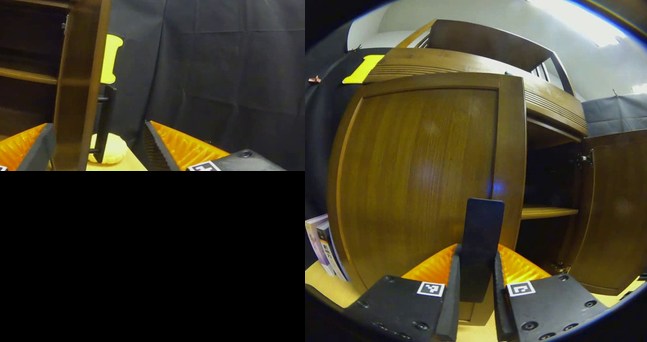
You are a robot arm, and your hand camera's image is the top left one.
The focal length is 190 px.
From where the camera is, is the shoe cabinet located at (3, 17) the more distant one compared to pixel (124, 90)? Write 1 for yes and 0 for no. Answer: 0
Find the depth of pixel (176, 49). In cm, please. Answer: 111.0 centimetres
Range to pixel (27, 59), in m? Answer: 0.646 metres
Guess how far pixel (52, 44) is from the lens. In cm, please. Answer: 68.9 centimetres
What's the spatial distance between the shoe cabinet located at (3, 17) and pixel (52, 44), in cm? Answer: 25.7 centimetres
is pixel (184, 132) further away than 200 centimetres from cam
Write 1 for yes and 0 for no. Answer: 0
